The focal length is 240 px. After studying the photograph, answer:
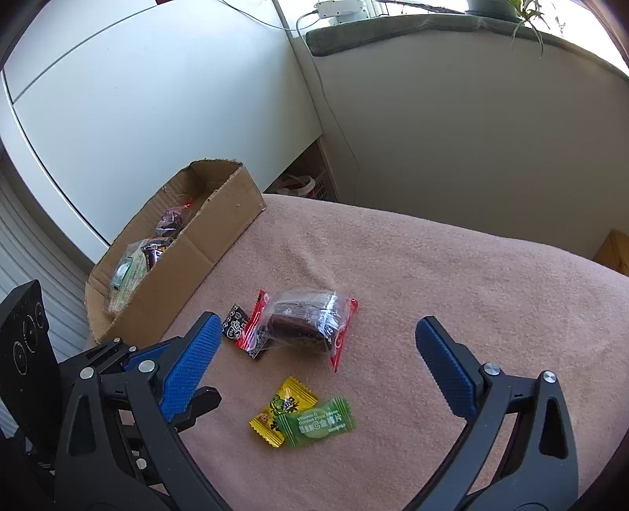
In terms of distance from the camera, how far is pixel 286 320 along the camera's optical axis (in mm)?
144

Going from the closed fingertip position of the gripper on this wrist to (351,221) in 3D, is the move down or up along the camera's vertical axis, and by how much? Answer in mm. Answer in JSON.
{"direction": "up", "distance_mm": 62}

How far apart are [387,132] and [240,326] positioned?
1.866ft

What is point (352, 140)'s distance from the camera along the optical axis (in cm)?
62.8

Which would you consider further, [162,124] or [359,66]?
[359,66]

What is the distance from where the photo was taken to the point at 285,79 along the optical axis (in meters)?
0.506

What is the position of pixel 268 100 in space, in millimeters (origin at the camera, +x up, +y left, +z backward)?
(352, 114, -488)

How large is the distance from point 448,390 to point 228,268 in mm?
221

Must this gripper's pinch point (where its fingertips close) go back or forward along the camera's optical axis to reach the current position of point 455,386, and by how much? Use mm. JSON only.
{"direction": "back", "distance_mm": 65}

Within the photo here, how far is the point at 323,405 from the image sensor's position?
12.8 centimetres

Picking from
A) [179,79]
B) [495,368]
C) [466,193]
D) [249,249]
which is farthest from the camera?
[466,193]

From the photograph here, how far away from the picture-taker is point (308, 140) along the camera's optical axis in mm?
644

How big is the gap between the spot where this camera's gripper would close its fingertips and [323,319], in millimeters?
12

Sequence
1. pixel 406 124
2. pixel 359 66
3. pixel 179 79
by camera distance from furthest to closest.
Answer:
1. pixel 406 124
2. pixel 359 66
3. pixel 179 79

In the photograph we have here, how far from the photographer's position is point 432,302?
15.3cm

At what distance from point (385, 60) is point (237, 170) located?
1.442 ft

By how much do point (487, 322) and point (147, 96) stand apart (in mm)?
525

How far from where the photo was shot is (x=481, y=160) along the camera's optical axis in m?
0.453

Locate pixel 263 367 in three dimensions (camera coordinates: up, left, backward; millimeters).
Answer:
(-88, 39, -162)

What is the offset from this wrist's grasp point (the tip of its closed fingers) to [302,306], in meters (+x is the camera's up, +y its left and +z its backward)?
(0.000, 0.010, -0.020)

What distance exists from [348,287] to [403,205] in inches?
23.37

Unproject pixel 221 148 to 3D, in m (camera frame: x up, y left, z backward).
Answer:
(0.203, 0.192, -0.436)

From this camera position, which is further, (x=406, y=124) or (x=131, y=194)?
(x=406, y=124)

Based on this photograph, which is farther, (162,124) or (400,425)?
(162,124)

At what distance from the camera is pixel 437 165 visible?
0.535 metres

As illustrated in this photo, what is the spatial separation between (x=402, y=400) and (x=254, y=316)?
0.114 meters

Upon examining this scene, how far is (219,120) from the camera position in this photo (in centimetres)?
41.0
